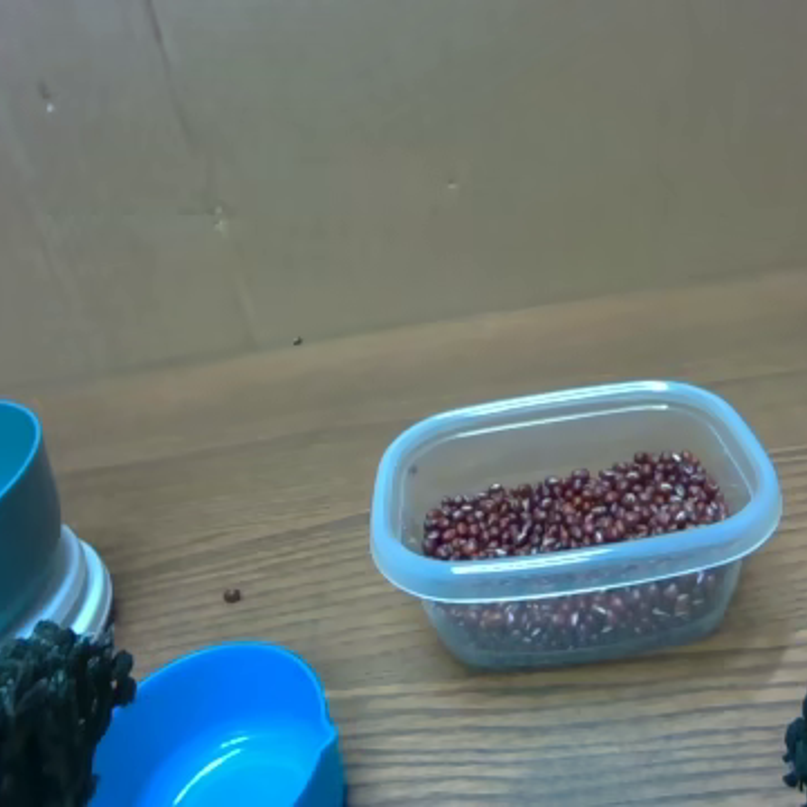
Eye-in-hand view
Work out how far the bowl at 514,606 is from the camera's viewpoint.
267 mm
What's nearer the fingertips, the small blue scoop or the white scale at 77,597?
The small blue scoop
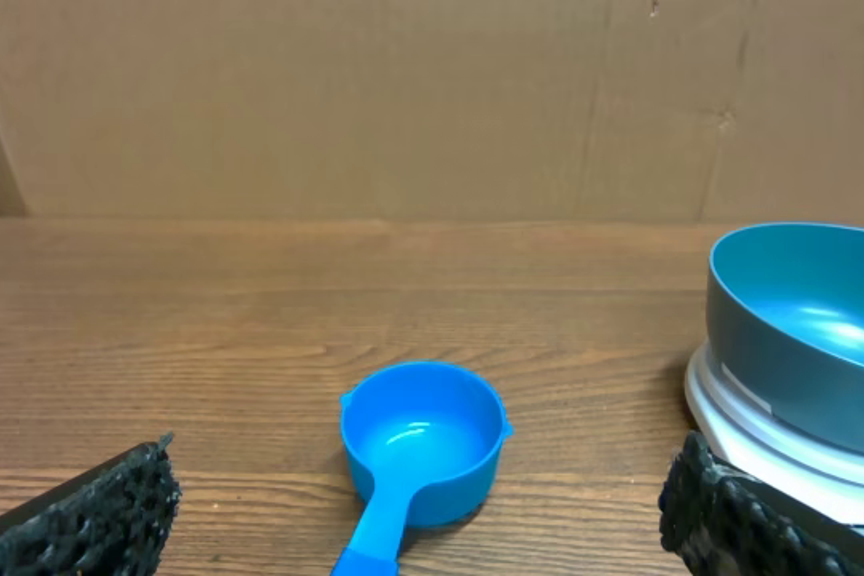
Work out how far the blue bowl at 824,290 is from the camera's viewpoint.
348 mm
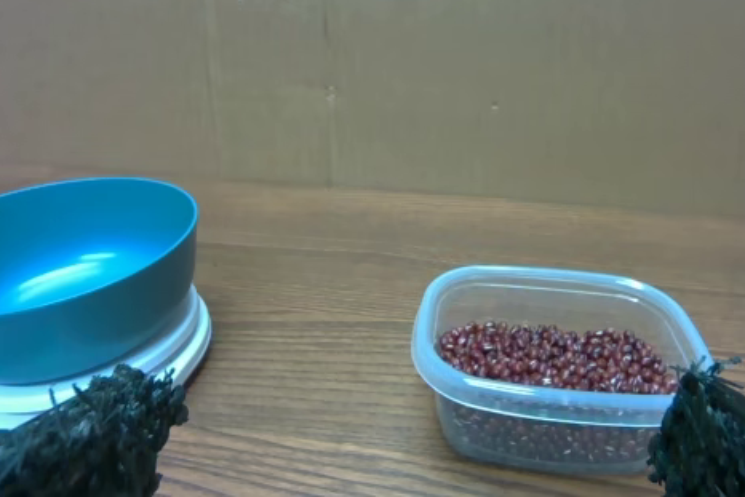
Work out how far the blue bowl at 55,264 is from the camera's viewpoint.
377 mm
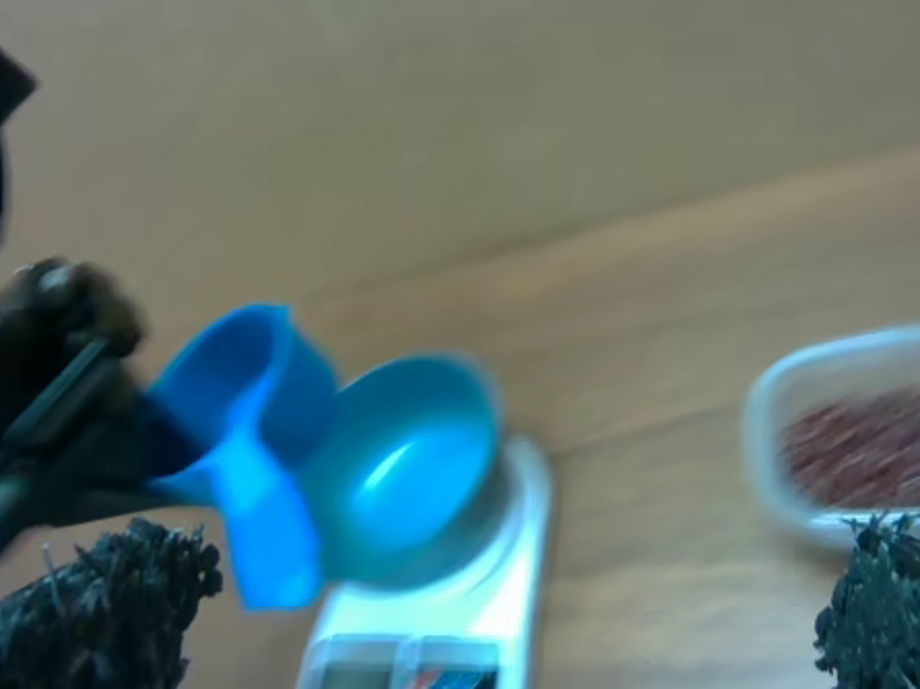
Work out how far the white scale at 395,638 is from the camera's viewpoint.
427 mm
